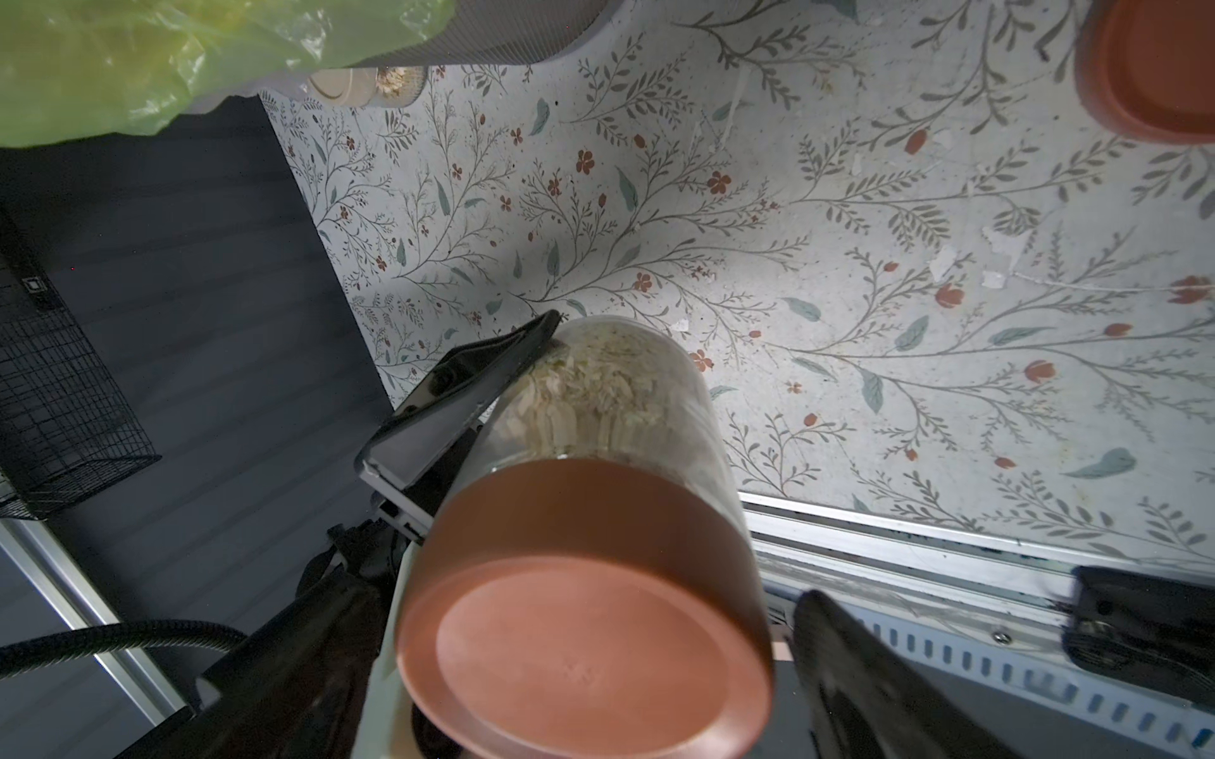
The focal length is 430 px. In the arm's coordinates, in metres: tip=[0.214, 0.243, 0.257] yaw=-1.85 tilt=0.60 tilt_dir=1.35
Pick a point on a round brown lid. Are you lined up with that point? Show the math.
Round brown lid: pixel (571, 654)
Going straight down, the gripper lands at: (591, 615)
Gap right in the image: about 0.003 m
Gap up in the image: about 0.005 m (measured in the arm's xy plane; from this camera angle, the point appears below the landing spot)
Image right, in the arm's axes = (cos(yaw), sin(yaw)) = (cos(-1.85), sin(-1.85)) = (-0.276, -0.961)
Image up, in the arm's axes = (-sin(yaw), cos(yaw)) = (0.961, -0.276)
Move = gap right * image right + gap up * image up = 0.003 * (-0.276, -0.961) + 0.005 * (0.961, -0.276) = (0.004, -0.004) m
Target = tip + move = (0.214, 0.243) + (0.004, -0.004) = (0.218, 0.239) m
Distance to move = sqrt(0.004^2 + (-0.004)^2) = 0.006 m
Lined up (within 0.02 m)? 0.006 < 0.02, so yes
